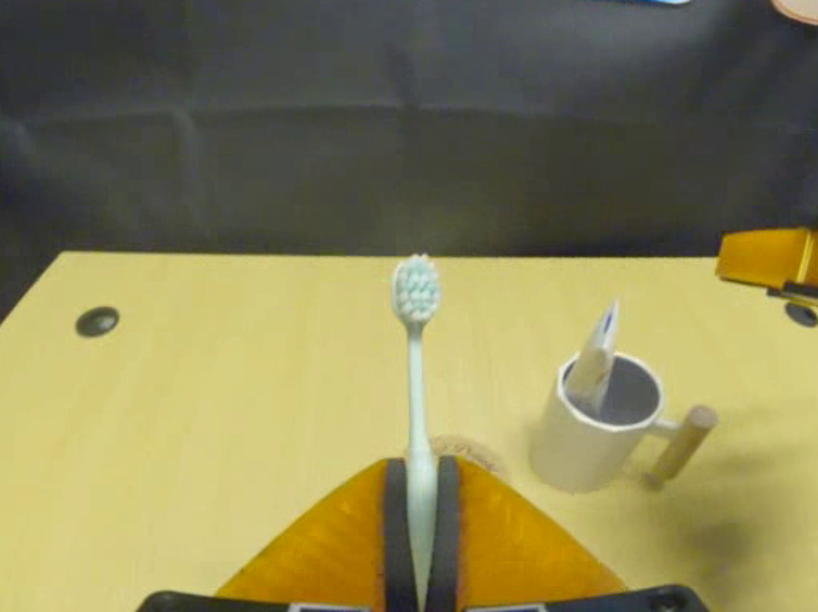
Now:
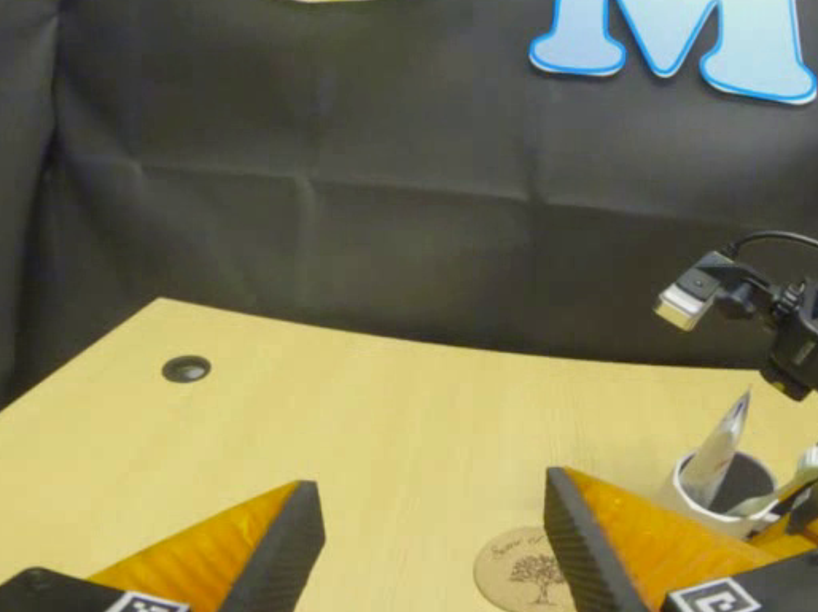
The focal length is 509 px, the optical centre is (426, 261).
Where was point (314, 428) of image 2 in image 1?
[226, 361]
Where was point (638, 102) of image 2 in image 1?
[510, 7]
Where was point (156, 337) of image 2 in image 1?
[66, 294]
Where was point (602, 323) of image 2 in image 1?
[485, 220]
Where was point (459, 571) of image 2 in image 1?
hidden
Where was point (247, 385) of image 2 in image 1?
[157, 328]
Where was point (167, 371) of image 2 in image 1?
[82, 325]
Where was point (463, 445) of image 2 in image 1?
[366, 356]
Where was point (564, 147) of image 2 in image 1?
[433, 56]
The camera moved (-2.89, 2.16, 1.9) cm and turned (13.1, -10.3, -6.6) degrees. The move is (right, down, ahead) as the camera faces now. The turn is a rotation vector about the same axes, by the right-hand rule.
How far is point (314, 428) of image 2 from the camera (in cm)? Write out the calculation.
Match in image 1: (226, 361)
Lens distortion: too large to triangulate
Depth by eye ≈ 49.2 cm
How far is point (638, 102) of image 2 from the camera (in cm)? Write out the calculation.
Match in image 1: (510, 7)
Lens distortion: too large to triangulate
Depth by eye ≈ 58.0 cm
